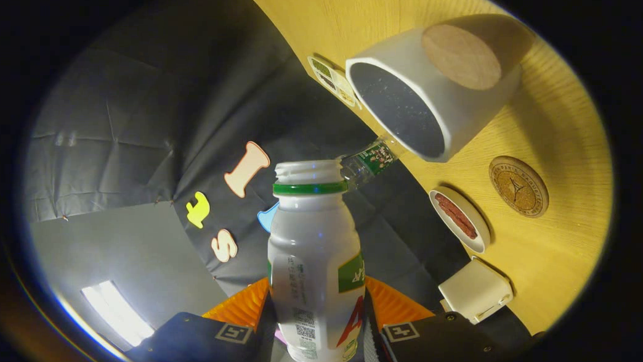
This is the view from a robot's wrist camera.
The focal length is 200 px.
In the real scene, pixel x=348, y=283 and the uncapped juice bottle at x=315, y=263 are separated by 0.9 inches, point to point.
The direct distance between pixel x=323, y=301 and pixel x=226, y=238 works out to 38.4 inches.
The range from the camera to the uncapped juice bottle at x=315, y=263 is 3.2 inches.
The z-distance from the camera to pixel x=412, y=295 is 24.6 inches.
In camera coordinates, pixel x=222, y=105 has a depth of 30.6 inches.
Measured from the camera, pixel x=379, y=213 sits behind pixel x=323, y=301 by 24.1 inches.
